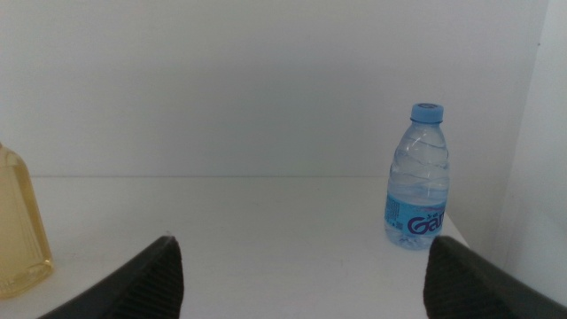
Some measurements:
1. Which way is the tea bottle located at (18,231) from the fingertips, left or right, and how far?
left by 10.4 in
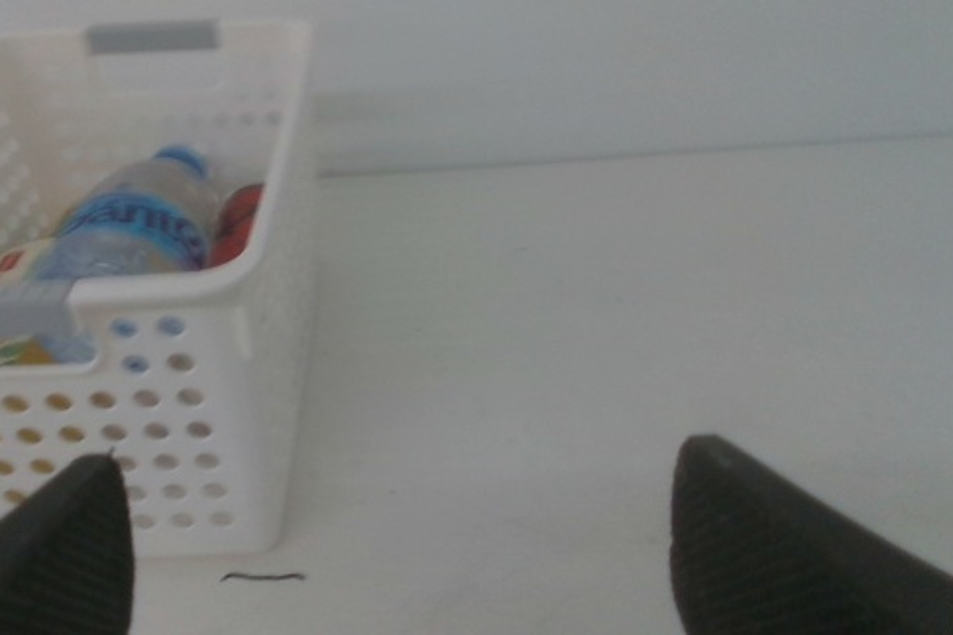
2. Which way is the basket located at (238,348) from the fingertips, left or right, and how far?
left by 1.8 in
